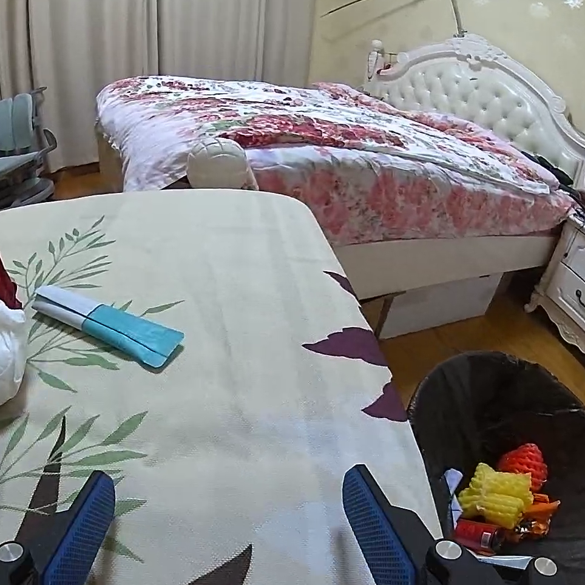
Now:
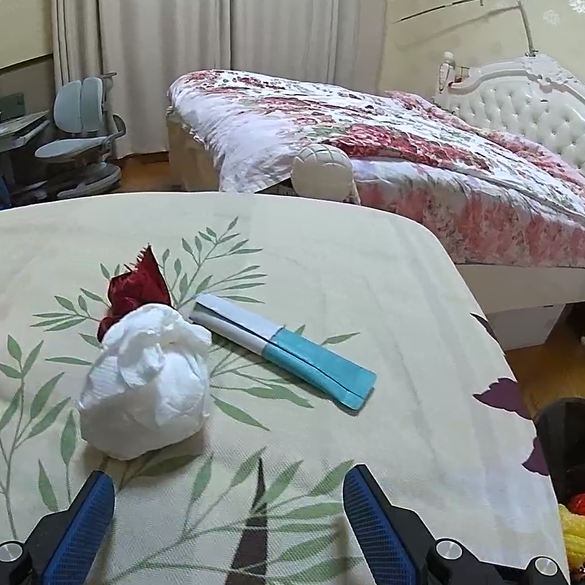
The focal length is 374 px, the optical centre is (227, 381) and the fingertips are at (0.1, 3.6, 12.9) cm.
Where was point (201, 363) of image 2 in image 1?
[13, 338]
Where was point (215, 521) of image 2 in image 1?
[20, 469]
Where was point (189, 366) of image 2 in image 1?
[2, 341]
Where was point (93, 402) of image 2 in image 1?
out of view
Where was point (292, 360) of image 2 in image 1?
[105, 330]
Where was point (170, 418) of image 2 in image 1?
out of view
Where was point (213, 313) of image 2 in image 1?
[47, 300]
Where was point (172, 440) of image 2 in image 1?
out of view
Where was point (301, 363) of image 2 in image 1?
[113, 332]
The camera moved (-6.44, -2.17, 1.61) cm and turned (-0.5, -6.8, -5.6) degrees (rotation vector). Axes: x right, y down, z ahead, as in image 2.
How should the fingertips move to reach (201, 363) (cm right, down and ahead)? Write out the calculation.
In image 1: (13, 338)
Lens distortion: too large to triangulate
Depth ~ 13.0 cm
Right of the camera = (x - centre x) * depth / focal length = (201 - 227) * 13.0 / 374 = -0.9 cm
Down from the camera = (y - centre y) * depth / focal length = (363 - 381) * 13.0 / 374 = -0.6 cm
From the fingertips = (right, down, depth) - fingertips = (-0.9, -0.6, 13.0) - (0.1, 3.6, 12.9) = (-1.0, -4.2, 0.1) cm
Between the fingers? no
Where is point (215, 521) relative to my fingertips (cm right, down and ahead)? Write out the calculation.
In image 1: (20, 469)
Lens distortion: too large to triangulate
Depth ~ 12.1 cm
Right of the camera ~ -0.4 cm
Down from the camera ~ 4.8 cm
From the fingertips = (right, down, depth) - fingertips = (-0.4, 4.8, 12.1) - (0.1, 3.6, 12.9) = (-0.5, 1.2, -0.8) cm
Between the fingers? yes
